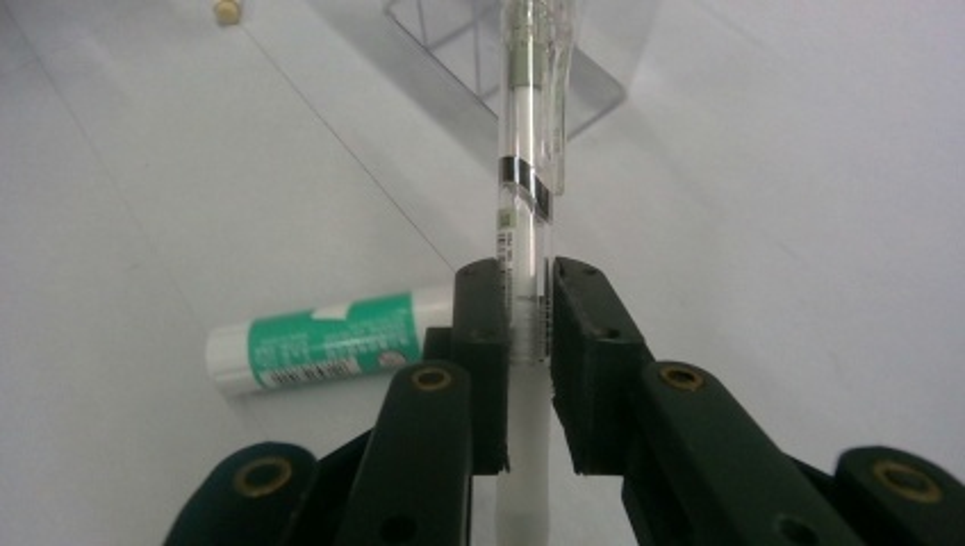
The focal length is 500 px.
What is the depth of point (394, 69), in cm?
24.2
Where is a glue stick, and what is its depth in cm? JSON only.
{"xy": [356, 337], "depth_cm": 16.6}
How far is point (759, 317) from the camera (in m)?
0.19
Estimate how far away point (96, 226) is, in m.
0.21
